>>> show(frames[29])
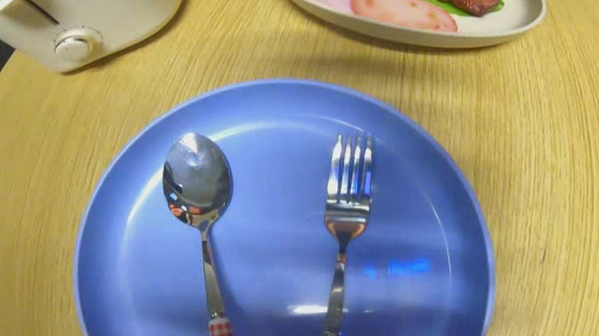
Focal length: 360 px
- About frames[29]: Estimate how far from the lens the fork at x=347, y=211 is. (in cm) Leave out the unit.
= 16.8
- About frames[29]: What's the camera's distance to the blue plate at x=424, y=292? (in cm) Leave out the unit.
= 14.9
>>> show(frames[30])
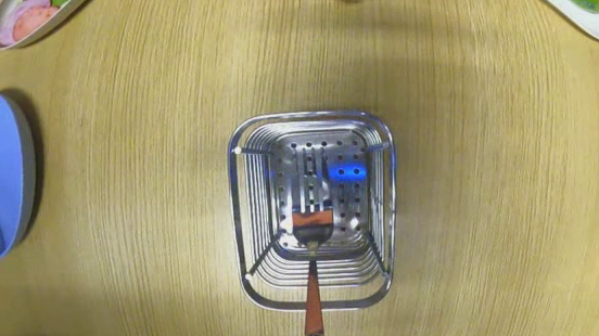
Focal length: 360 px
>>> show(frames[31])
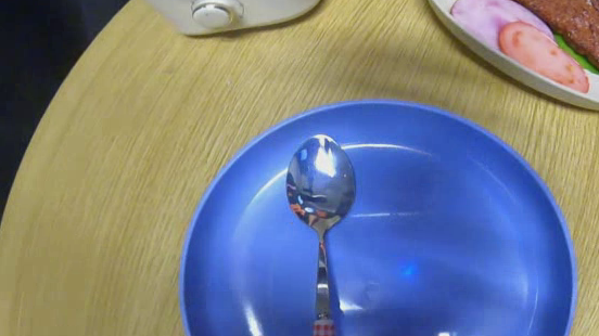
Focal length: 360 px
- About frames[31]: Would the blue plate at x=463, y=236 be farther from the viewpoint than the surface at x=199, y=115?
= No.
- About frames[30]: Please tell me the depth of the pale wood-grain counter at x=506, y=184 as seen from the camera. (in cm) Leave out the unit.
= 23.9
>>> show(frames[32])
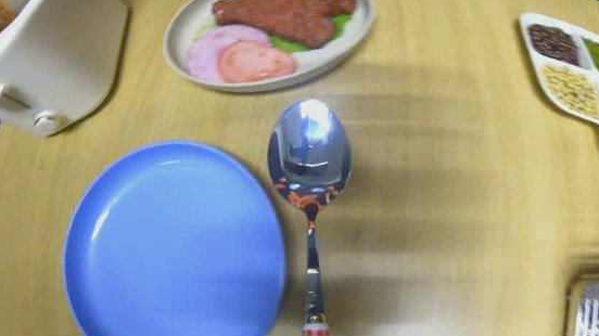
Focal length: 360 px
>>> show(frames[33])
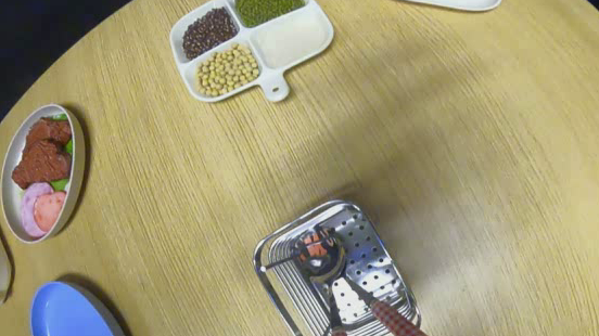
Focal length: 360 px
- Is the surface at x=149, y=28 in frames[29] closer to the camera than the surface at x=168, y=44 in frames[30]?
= Yes.
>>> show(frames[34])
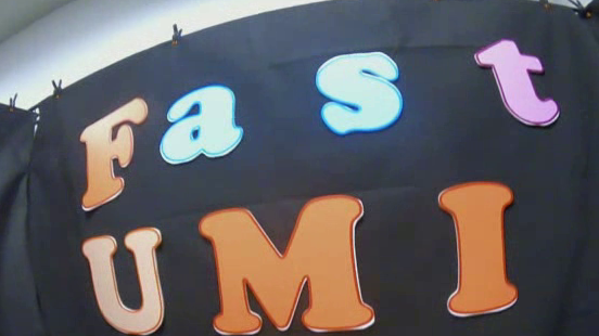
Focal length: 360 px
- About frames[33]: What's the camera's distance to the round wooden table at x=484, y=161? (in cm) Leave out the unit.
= 26.6
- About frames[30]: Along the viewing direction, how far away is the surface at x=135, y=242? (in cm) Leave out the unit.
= 27.4
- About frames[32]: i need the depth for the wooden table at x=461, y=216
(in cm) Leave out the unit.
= 24.3
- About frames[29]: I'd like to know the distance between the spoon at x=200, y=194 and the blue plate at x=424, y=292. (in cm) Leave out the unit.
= 12.3
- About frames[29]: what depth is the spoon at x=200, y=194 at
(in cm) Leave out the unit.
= 17.5
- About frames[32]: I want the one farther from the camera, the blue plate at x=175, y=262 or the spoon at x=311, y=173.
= blue plate
